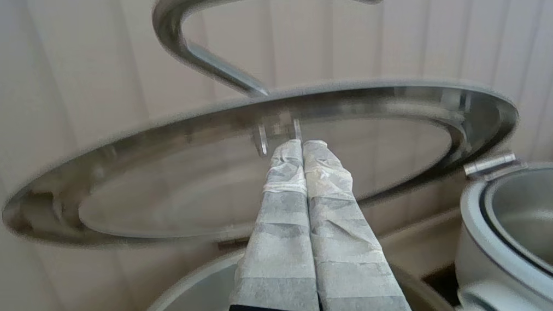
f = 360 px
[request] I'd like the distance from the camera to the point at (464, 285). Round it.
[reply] roughly 45 centimeters
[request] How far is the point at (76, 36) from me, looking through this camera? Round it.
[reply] roughly 34 centimeters
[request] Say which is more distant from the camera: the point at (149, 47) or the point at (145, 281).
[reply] the point at (145, 281)
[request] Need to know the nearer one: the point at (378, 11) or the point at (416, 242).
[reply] the point at (378, 11)
